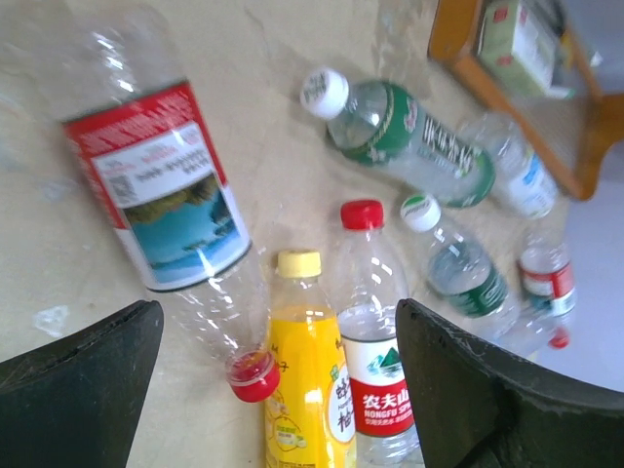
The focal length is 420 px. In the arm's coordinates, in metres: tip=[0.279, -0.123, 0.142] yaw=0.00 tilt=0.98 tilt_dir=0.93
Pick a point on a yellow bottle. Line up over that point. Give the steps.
Yellow bottle: at (308, 409)
Where the gripper would land: (179, 274)
Gap right in the picture ≈ 0.093 m
Gap up in the picture ≈ -0.105 m
Picture right, in the arm's axes = (cos(yaw), sin(yaw)) = (cos(0.00), sin(0.00)) = (1.000, 0.000)
Picture up, in the arm's axes = (-sin(yaw), cos(yaw)) = (0.000, 1.000)
Move = gap right × picture right + gap up × picture up = 0.093 × (1.000, 0.000) + (-0.105) × (0.000, 1.000) = (0.093, -0.105) m
New position = tip + move = (0.279, -0.123) + (0.093, -0.105) = (0.372, -0.228) m
Distance to move = √(0.093² + (-0.105)²) = 0.140 m
Lined up before moving (within 0.02 m)? 0.140 ≥ 0.02, so no
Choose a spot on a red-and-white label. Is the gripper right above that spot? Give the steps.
Red-and-white label: at (382, 409)
Where the gripper would land: (179, 274)
Gap right in the picture ≈ 0.173 m
Gap up in the picture ≈ -0.133 m
Picture right, in the arm's axes = (cos(yaw), sin(yaw)) = (cos(0.00), sin(0.00)) = (1.000, 0.000)
Picture up, in the arm's axes = (-sin(yaw), cos(yaw)) = (0.000, 1.000)
Move = gap right × picture right + gap up × picture up = 0.173 × (1.000, 0.000) + (-0.133) × (0.000, 1.000) = (0.173, -0.133) m
New position = tip + move = (0.279, -0.123) + (0.173, -0.133) = (0.452, -0.256) m
Distance to move = √(0.173² + (-0.133)²) = 0.218 m
Lined up (within 0.02 m)? 0.218 ≥ 0.02, so no
